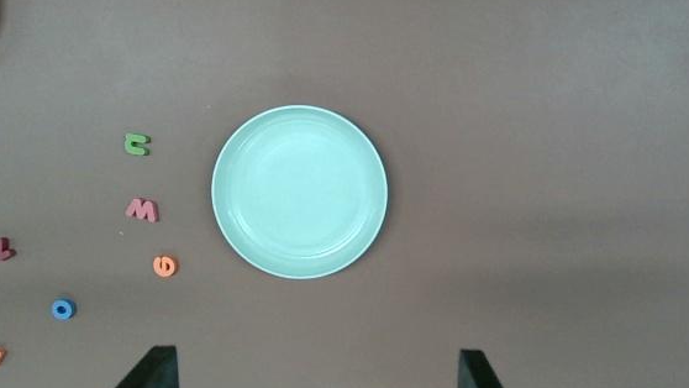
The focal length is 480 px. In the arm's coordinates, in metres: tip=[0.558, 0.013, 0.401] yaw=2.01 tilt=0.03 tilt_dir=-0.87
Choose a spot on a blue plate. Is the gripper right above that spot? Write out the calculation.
Blue plate: at (299, 177)
Spot straight below the gripper: (350, 195)
Error right in the image ≈ -0.058 m
Error up in the image ≈ 0.022 m
Image right, in the arm's axes = (cos(yaw), sin(yaw)) = (cos(2.01), sin(2.01)) = (-0.425, 0.905)
Image up, in the arm's axes = (-sin(yaw), cos(yaw)) = (-0.905, -0.425)
Move = error right · image right + error up · image up = -0.058 · (-0.425, 0.905) + 0.022 · (-0.905, -0.425) = (0.005, -0.062) m
New position = tip + move = (0.558, 0.013) + (0.005, -0.062) = (0.563, -0.049) m
Length of the move = √(0.005² + (-0.062)²) = 0.062 m
Lined up (within 0.02 m)? 0.062 ≥ 0.02, so no
